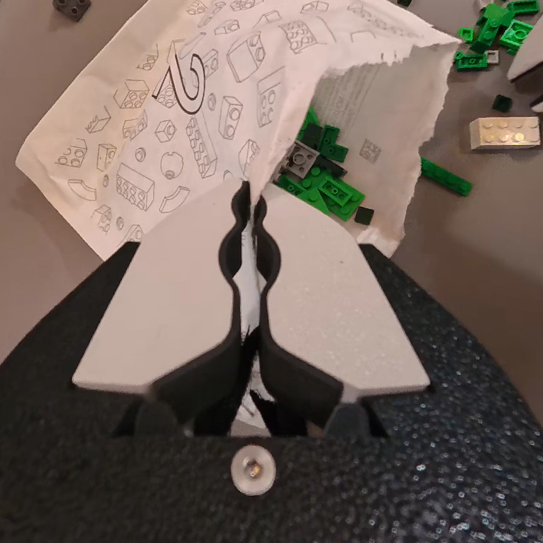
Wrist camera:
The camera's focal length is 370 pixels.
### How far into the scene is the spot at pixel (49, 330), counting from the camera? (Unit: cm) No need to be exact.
about 7 centimeters

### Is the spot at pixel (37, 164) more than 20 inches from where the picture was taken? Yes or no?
no

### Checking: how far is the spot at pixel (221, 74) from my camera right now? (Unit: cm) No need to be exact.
about 14 centimeters

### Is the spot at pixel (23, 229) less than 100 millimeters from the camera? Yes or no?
no

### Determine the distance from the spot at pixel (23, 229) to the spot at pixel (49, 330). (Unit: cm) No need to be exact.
about 18 centimeters

